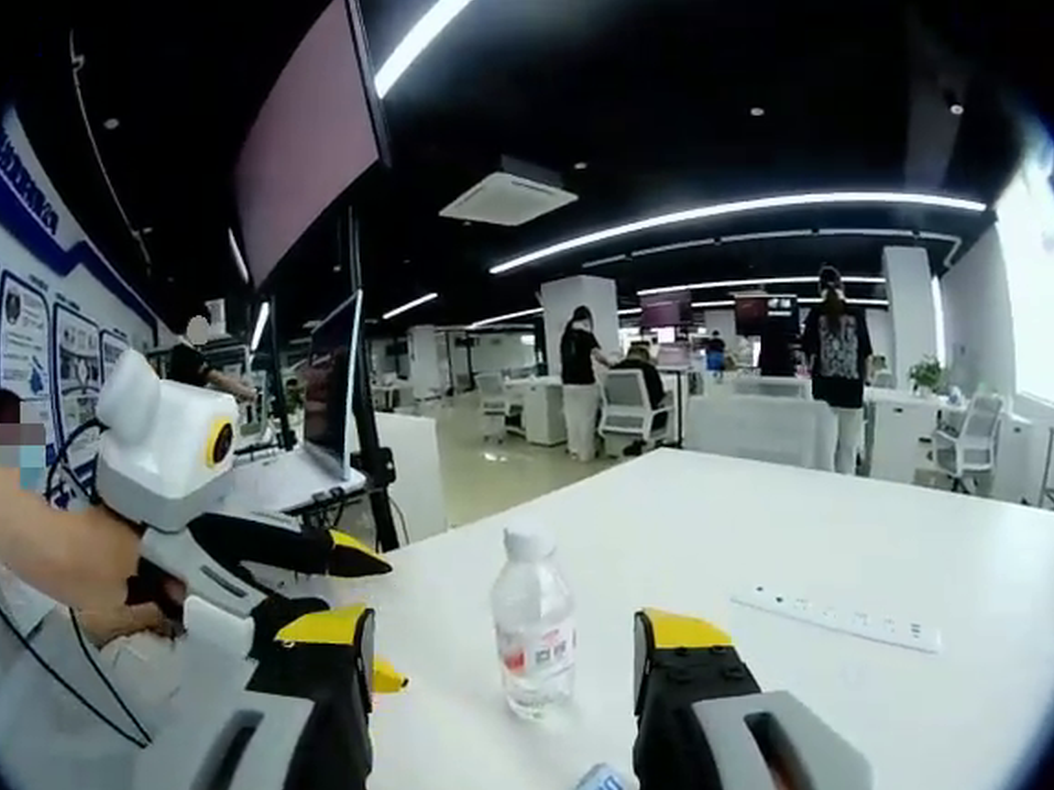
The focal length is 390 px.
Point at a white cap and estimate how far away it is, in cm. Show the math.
Location: (525, 539)
Edge pixels: (505, 541), (552, 541)
Size in the image = 552 - 505 = 47 px
Real size ~ 3.0 cm
Distance from the camera = focal length * real size / size in the image = 390 * 3.0 / 47 = 24.9 cm
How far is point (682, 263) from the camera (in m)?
4.535
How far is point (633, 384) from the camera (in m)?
2.800
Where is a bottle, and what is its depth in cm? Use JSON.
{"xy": [532, 603], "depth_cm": 23.6}
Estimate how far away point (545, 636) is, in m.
0.235
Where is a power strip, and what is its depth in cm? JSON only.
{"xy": [765, 598], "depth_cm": 35.4}
